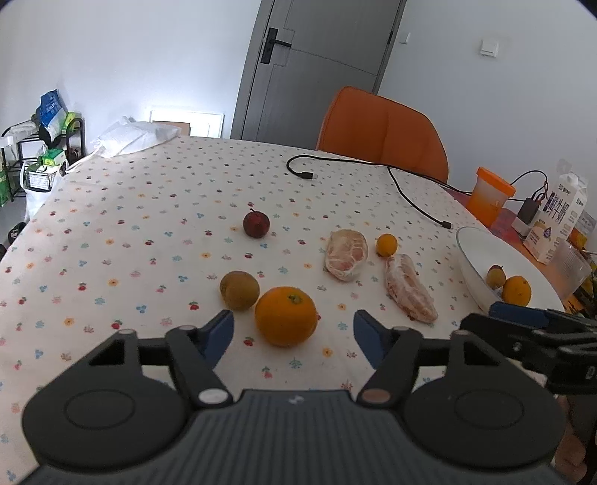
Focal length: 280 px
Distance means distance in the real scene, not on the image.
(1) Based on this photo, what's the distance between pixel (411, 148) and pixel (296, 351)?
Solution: 33.0 inches.
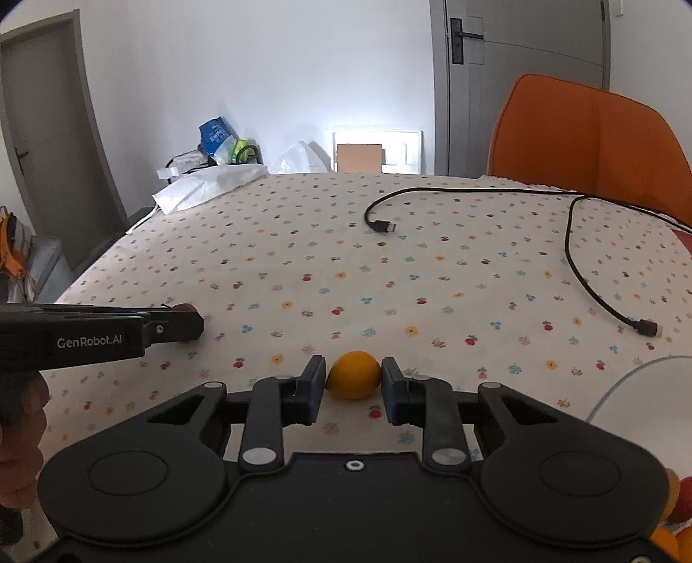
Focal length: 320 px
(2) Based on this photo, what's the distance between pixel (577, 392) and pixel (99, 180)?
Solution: 113.3 inches.
